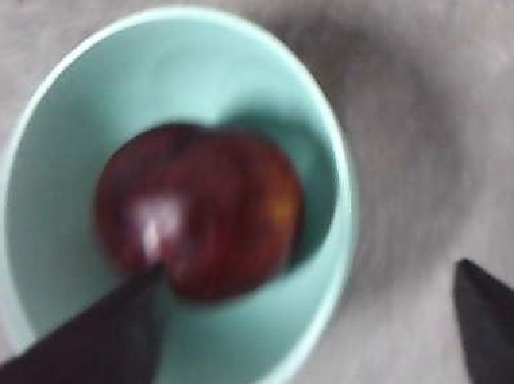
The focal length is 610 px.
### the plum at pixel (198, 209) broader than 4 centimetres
Yep.

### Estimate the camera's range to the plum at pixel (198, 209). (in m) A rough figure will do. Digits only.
0.17

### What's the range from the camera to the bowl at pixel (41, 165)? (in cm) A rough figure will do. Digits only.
20

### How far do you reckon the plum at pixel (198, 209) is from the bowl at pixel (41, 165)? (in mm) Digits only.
65

